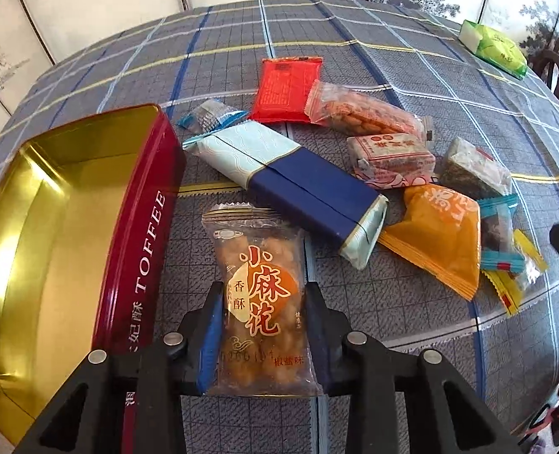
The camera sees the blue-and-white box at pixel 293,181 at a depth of 0.138 m.
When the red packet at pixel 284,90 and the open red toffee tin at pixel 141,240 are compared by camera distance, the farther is the red packet.
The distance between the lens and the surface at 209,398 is 0.112 m.
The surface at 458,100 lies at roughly 0.214 m from the camera.
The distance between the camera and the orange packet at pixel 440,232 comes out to 0.119 m.
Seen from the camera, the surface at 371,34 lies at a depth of 0.281 m.
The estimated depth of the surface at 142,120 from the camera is 0.152 m.
